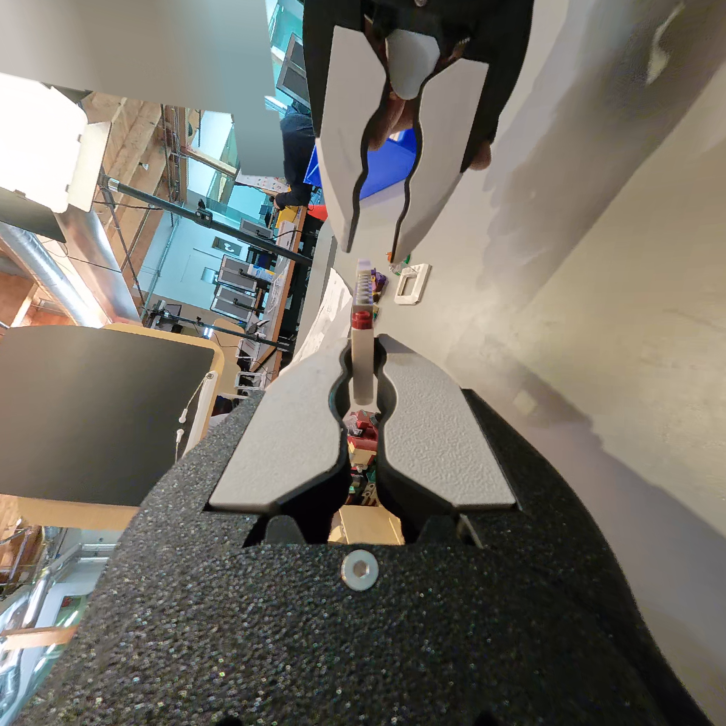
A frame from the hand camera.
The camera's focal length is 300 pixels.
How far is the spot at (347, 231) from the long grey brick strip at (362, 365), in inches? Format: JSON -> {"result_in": 3.7}
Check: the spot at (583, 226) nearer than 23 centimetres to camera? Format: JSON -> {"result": true}
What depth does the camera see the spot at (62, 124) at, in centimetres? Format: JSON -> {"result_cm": 57.8}
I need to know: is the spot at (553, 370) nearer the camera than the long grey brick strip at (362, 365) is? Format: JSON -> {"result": false}
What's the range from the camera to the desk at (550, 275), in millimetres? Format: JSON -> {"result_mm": 181}
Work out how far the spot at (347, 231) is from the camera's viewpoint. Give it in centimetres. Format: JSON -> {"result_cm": 17.0}
